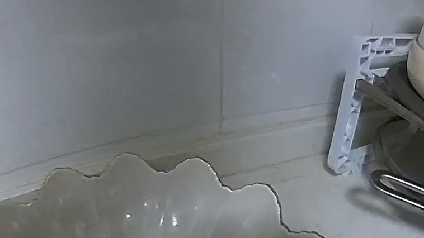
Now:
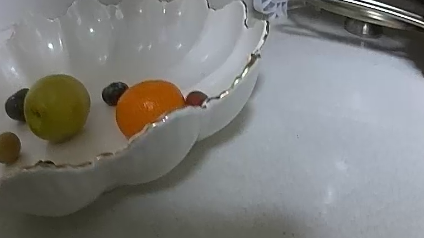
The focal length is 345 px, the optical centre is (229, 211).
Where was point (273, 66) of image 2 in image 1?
out of view
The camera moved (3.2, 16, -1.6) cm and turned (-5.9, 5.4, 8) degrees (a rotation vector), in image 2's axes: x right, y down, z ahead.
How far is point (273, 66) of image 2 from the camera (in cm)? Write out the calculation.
Match in image 1: out of view, so can't triangulate
Estimated depth ≈ 31.3 cm
